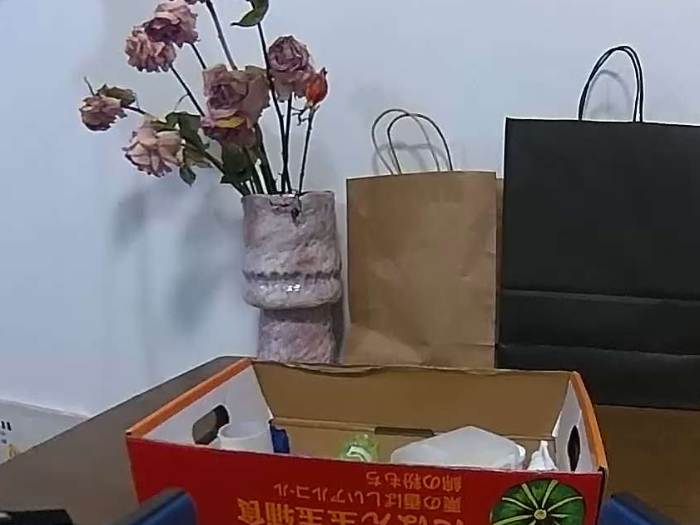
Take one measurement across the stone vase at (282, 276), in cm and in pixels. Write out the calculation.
Real span ≈ 12.7 cm
Opposite edges: (244, 277), (340, 276)
Apparent span = √((340 − 244)² + (277 − 276)²) = 96 px
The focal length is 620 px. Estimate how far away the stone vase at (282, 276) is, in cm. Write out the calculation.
Depth = focal length × real span ÷ apparent span = 620 × 12.7 ÷ 96 = 82.0 cm
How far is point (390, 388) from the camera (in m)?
0.617
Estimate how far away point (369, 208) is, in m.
0.819
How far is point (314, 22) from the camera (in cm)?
81.9
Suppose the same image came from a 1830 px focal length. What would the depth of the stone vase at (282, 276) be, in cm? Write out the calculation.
Depth = focal length × real span ÷ apparent span = 1830 × 12.7 ÷ 96 = 242.1 cm
